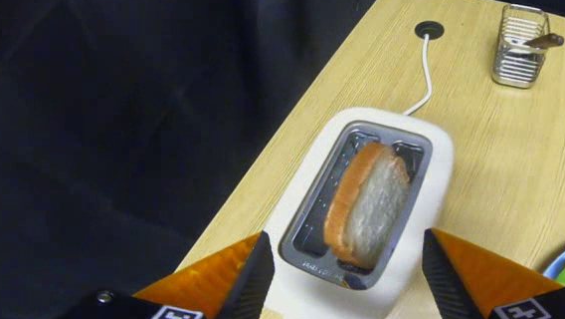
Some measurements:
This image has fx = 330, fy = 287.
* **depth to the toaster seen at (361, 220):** 21.0 cm.
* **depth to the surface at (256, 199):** 48.2 cm.
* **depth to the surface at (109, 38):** 55.0 cm.
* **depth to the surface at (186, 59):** 70.7 cm.
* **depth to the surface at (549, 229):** 30.1 cm.
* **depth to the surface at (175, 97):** 72.9 cm.
